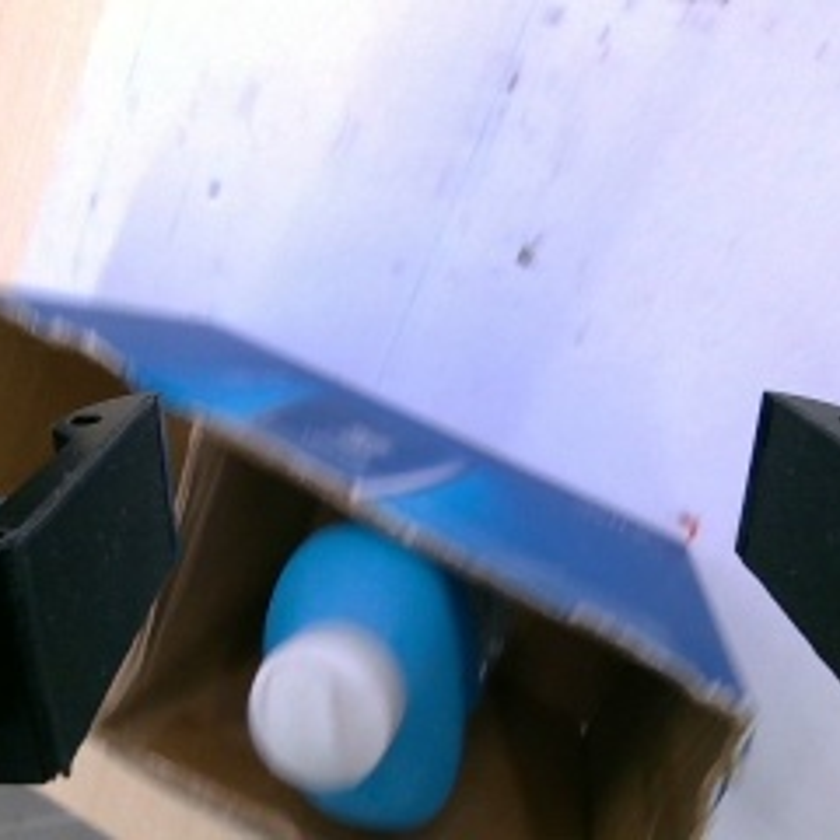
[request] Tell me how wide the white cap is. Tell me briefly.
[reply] Just about 1.2 in.
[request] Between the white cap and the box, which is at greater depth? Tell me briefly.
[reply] My answer is the box.
